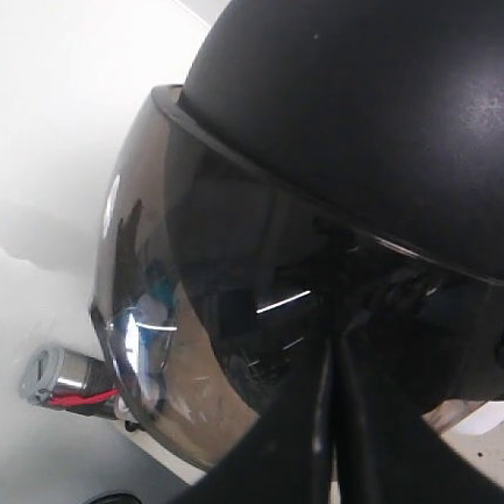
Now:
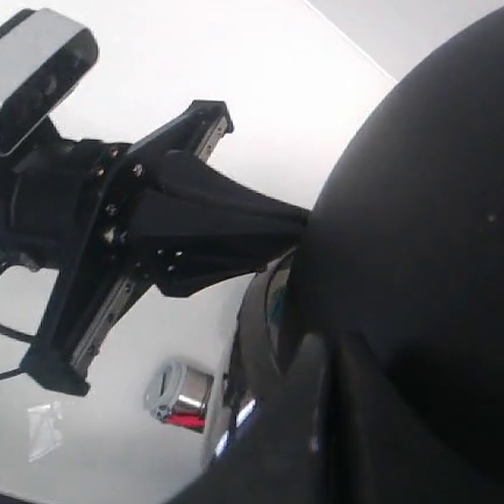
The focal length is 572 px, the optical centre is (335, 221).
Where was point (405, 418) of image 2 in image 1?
on the gripper
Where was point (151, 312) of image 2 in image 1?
[17, 299]
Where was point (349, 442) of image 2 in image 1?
on the gripper
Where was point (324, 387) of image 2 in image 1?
on the gripper
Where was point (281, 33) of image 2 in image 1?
[126, 1]
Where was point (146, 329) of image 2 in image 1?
[12, 318]
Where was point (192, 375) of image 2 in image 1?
[71, 356]
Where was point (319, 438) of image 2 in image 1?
on the gripper
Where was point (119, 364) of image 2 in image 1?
out of view
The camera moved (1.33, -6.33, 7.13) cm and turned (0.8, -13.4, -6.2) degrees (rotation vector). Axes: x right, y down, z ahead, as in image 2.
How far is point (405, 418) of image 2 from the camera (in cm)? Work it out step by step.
Same point in image 1: it moves with the camera, so can't triangulate
Depth by eye: about 8.3 cm
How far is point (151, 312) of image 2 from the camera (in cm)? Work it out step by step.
Same point in image 1: (17, 299)
Lens distortion: small
Without the rotation = (17, 299) rotated by (-0.8, 13.4, 6.2) degrees = (168, 275)
Parallax in y = 275 - 312 = -37 px
Pixels from centre = 275 - 221 = 54 px
Depth = (focal length * move down - pixels from centre * move ahead) / parallax = (572 * (-6.33) - 54 * 7.13) / (-37) = (-3620.76 - 385.02) / (-37) = -4005.78 / (-37) = 108.3 cm
